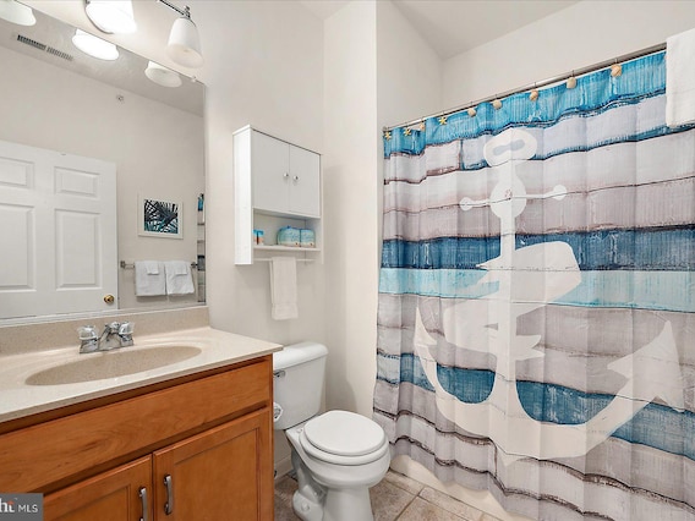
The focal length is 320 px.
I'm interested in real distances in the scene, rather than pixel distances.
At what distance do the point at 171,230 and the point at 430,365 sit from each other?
55.2 inches

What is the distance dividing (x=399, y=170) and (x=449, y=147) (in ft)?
0.94

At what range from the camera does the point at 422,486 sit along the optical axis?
1.72 m

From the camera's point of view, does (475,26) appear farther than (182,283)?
Yes

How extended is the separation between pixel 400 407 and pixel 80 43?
2125mm

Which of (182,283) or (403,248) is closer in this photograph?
(182,283)

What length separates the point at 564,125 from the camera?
4.35 feet

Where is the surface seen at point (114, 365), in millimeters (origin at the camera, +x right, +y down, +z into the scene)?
(-782, 351, 1091)

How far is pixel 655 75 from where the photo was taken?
1.14m

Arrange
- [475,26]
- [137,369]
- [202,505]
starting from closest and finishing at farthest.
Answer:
[202,505]
[137,369]
[475,26]

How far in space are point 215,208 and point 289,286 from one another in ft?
1.74

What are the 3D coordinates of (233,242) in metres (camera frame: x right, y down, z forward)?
(-0.56, -0.09, 1.59)

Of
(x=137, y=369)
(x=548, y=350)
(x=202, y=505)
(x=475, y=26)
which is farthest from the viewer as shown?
(x=475, y=26)

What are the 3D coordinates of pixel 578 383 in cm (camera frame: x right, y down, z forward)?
(92, 49, 129)

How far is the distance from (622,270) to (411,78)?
1.62 meters

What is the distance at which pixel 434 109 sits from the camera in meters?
2.36

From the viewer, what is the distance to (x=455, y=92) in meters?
2.40

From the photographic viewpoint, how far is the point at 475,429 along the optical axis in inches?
60.8

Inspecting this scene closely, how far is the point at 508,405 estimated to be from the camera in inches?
56.0

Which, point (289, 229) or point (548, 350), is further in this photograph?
point (289, 229)

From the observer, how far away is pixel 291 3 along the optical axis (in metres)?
1.89

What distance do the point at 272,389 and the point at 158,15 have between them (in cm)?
158

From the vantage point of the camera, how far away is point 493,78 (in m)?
2.24
